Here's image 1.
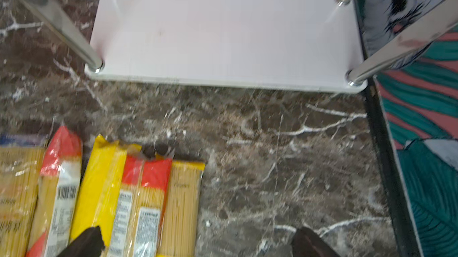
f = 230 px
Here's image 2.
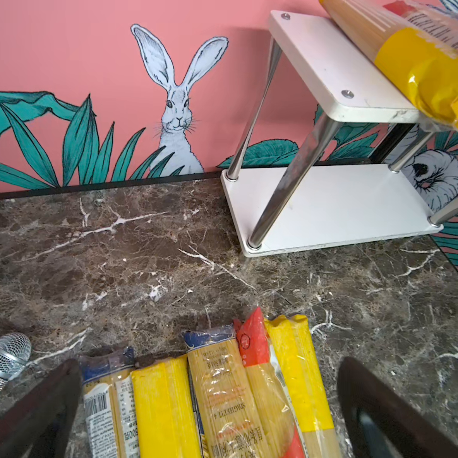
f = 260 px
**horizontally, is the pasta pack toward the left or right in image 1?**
Left.

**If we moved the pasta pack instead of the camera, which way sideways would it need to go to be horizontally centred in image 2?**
Right.

